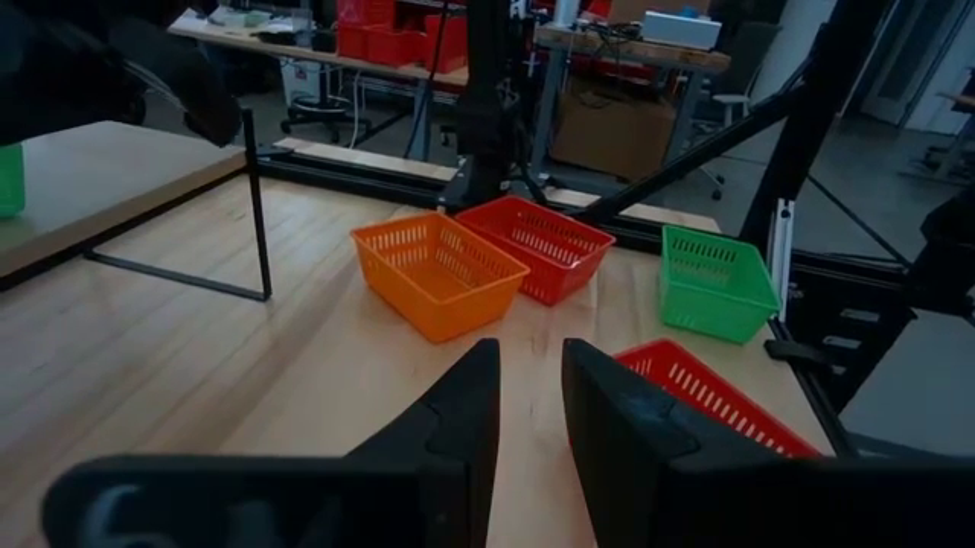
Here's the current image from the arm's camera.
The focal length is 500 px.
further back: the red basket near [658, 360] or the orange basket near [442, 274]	The orange basket
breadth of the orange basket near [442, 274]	0.174 m
